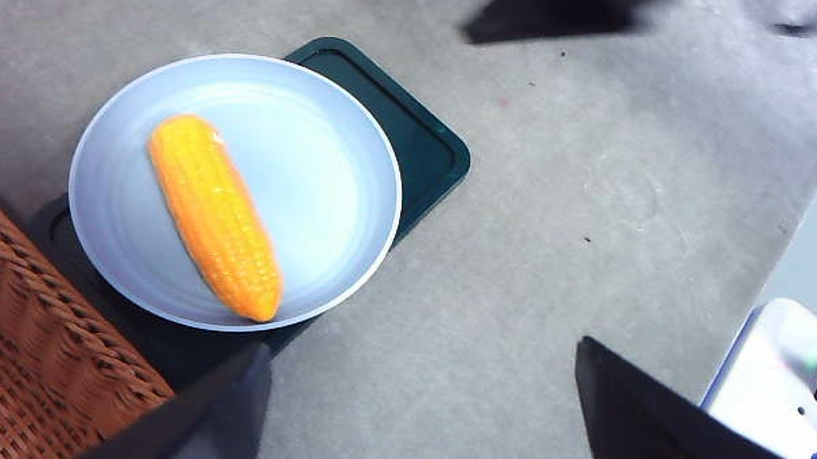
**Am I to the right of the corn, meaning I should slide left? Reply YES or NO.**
YES

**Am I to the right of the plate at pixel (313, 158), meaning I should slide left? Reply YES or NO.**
YES

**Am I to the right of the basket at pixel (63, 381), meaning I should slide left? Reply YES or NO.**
YES

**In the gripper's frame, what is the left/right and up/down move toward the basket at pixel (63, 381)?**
19.0 cm left / 12.9 cm down

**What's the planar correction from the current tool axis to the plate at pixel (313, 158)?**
8.4 cm left / 5.5 cm down

